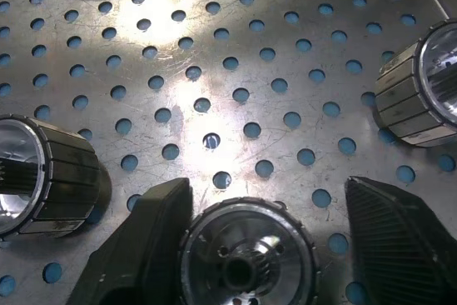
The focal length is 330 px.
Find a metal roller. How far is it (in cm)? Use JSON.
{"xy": [438, 87], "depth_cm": 10.0}
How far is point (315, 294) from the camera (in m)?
0.085
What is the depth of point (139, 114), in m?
0.125
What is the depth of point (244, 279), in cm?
8.6
